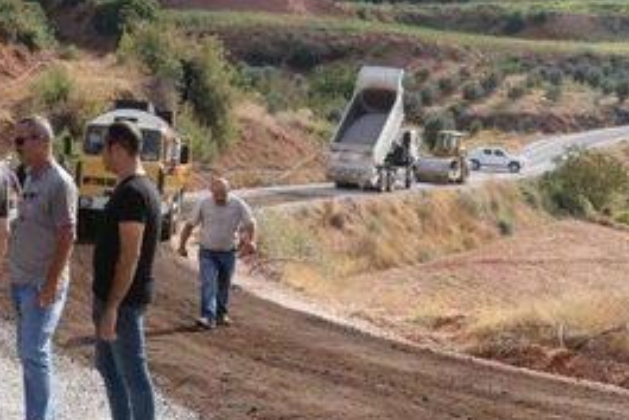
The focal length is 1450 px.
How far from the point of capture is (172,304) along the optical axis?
16.9 m

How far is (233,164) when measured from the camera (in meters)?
45.0

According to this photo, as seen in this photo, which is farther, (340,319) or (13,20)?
(13,20)

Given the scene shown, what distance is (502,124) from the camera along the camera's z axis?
68.0 m

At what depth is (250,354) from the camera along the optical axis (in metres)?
13.3

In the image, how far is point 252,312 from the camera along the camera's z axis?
1665 centimetres

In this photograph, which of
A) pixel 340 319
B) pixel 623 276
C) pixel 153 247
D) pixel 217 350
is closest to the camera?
pixel 153 247

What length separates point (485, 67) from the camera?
76.2m

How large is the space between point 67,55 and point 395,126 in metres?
11.4

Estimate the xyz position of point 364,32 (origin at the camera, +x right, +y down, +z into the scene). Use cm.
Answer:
(255, -921, 7538)

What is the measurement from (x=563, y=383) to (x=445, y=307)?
875 centimetres

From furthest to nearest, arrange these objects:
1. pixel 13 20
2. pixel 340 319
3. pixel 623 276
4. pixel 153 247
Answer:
pixel 13 20 > pixel 623 276 > pixel 340 319 > pixel 153 247

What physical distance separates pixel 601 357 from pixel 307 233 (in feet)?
62.1

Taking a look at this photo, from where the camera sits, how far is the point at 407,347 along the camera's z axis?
14367 mm

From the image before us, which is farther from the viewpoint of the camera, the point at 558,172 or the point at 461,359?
the point at 558,172

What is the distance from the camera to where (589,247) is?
1571 inches

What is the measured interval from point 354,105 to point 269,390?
31520 millimetres

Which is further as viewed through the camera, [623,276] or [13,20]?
[13,20]

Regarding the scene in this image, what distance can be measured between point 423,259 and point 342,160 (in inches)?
196

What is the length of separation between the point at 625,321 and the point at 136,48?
3227 centimetres

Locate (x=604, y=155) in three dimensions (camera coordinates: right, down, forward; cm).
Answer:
(1004, -192, 5193)

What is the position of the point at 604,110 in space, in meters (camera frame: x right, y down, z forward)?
(14.12, -4.92, 72.98)

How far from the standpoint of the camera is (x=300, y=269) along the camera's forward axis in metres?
24.7
